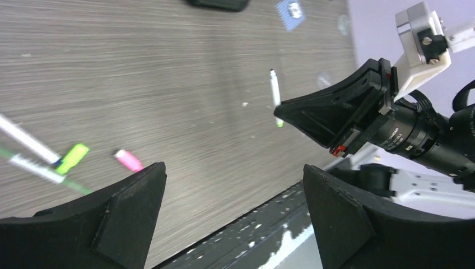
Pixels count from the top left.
**Question:** Of two statements, 'the neon green pen cap @ (x=79, y=149) is left of the centre' and 'the neon green pen cap @ (x=79, y=149) is right of the centre', which is true, the first or the second?
**Answer:** the first

**Question:** If the gripper was sweeping leftward in the camera view to line up with the neon green pen cap @ (x=79, y=149) and stopped now, which describes its error, stopped short or overshot?
**Answer:** stopped short

